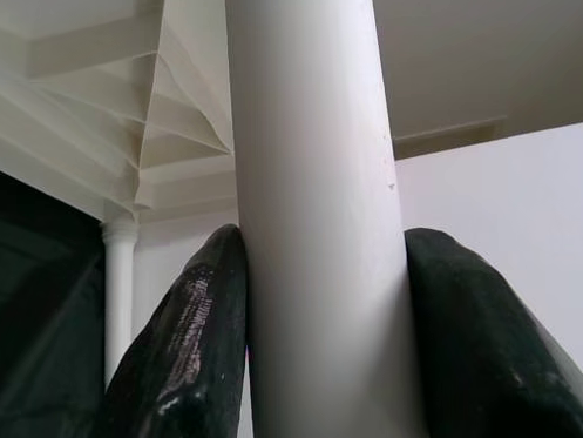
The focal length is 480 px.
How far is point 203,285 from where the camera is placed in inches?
2.78

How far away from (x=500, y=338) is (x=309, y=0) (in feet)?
0.218

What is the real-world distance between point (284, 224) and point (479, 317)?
0.034m

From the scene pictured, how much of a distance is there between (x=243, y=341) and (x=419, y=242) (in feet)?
0.113

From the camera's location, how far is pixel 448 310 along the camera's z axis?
6.8 centimetres

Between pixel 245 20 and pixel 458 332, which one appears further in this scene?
pixel 245 20

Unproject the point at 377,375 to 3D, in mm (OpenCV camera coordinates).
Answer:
(13, 24, 75)

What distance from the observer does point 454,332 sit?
0.067 metres

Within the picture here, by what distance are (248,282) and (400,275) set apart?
0.087 ft

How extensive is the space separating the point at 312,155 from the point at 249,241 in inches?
0.76

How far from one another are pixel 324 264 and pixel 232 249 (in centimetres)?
1.6

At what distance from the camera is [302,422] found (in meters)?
0.075

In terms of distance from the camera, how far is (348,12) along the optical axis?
0.295 feet

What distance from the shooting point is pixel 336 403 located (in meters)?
0.074

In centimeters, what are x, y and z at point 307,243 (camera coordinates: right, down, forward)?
(0.3, 0.4, 8.0)

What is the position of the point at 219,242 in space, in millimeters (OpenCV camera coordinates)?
(-13, 4, 84)

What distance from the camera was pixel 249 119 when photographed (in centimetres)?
8.9

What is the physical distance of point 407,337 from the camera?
0.079 metres

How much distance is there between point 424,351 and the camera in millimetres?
77
